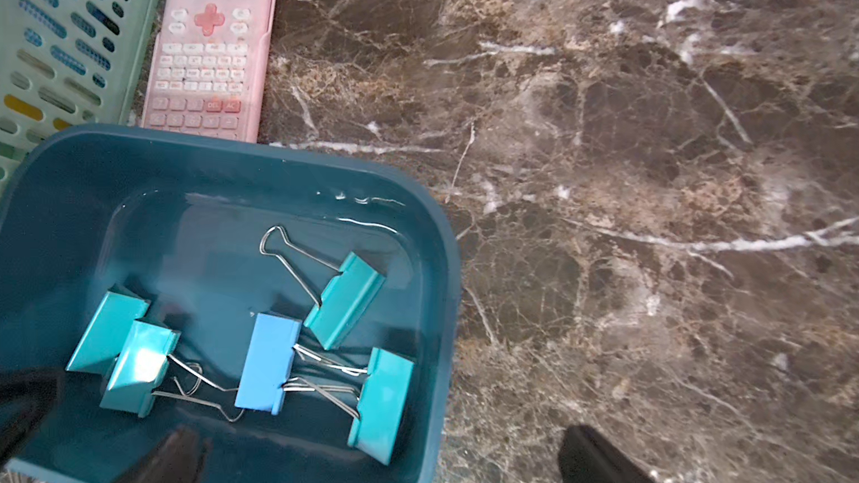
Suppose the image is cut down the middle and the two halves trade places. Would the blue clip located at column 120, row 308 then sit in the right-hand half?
yes
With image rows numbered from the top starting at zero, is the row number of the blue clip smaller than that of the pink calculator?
no
